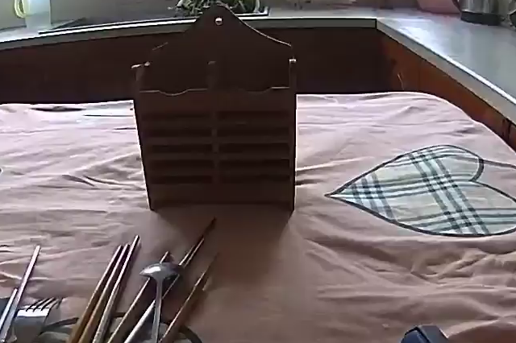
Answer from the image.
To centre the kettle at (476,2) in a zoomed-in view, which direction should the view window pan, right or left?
Right.
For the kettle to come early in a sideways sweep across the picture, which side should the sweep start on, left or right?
Right.
